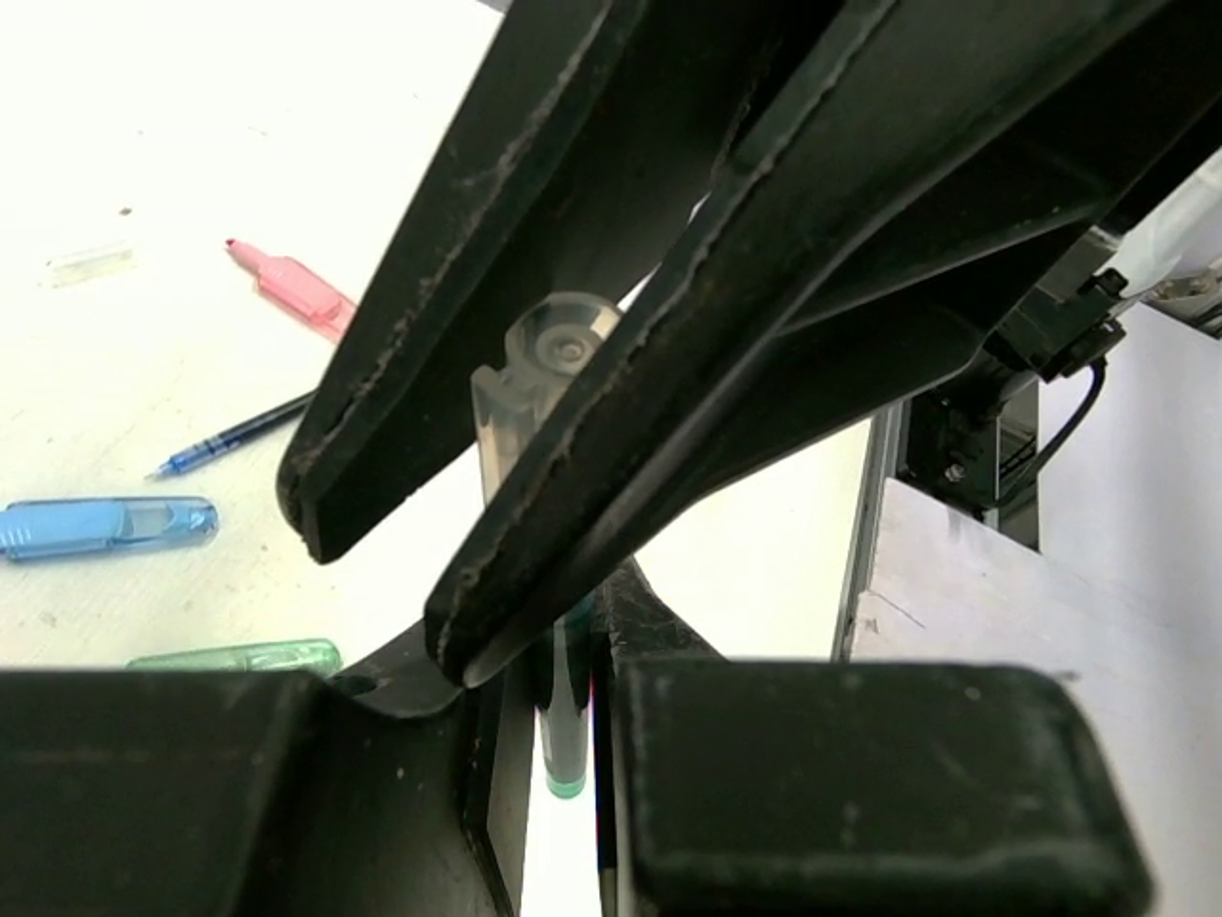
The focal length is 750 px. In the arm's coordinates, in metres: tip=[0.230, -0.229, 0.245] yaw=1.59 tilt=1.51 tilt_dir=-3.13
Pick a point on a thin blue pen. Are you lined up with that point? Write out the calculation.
Thin blue pen: pixel (249, 430)
Where the gripper would land, going straight down: (569, 549)
Error right in the picture ≈ -0.129 m
Error up in the picture ≈ 0.165 m
Picture right, in the arm's axes = (cos(yaw), sin(yaw)) = (cos(1.59), sin(1.59)) = (-0.019, 1.000)
Picture up, in the arm's axes = (-sin(yaw), cos(yaw)) = (-1.000, -0.019)
Move = error right * picture right + error up * picture up = -0.129 * (-0.019, 1.000) + 0.165 * (-1.000, -0.019) = (-0.163, -0.132) m
Goal = tip + move = (0.230, -0.229) + (-0.163, -0.132) = (0.067, -0.361) m
Distance to move = sqrt((-0.163)^2 + (-0.132)^2) = 0.210 m
Lined up (within 0.02 m)? 0.210 >= 0.02, so no
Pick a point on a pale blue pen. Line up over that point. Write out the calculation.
Pale blue pen: pixel (41, 530)
Where the gripper would land, going straight down: (569, 549)
Error right in the picture ≈ -0.194 m
Error up in the picture ≈ 0.090 m
Picture right, in the arm's axes = (cos(yaw), sin(yaw)) = (cos(1.59), sin(1.59)) = (-0.019, 1.000)
Picture up, in the arm's axes = (-sin(yaw), cos(yaw)) = (-1.000, -0.019)
Move = error right * picture right + error up * picture up = -0.194 * (-0.019, 1.000) + 0.090 * (-1.000, -0.019) = (-0.086, -0.196) m
Goal = tip + move = (0.230, -0.229) + (-0.086, -0.196) = (0.144, -0.425) m
Distance to move = sqrt((-0.086)^2 + (-0.196)^2) = 0.214 m
Lined up already (within 0.02 m)? 0.214 >= 0.02, so no
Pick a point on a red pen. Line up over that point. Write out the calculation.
Red pen: pixel (287, 281)
Where the gripper would land, going straight down: (569, 549)
Error right in the picture ≈ -0.133 m
Error up in the picture ≈ 0.265 m
Picture right, in the arm's axes = (cos(yaw), sin(yaw)) = (cos(1.59), sin(1.59)) = (-0.019, 1.000)
Picture up, in the arm's axes = (-sin(yaw), cos(yaw)) = (-1.000, -0.019)
Move = error right * picture right + error up * picture up = -0.133 * (-0.019, 1.000) + 0.265 * (-1.000, -0.019) = (-0.262, -0.138) m
Goal = tip + move = (0.230, -0.229) + (-0.262, -0.138) = (-0.032, -0.367) m
Distance to move = sqrt((-0.262)^2 + (-0.138)^2) = 0.296 m
Lined up already (within 0.02 m)? 0.296 >= 0.02, so no
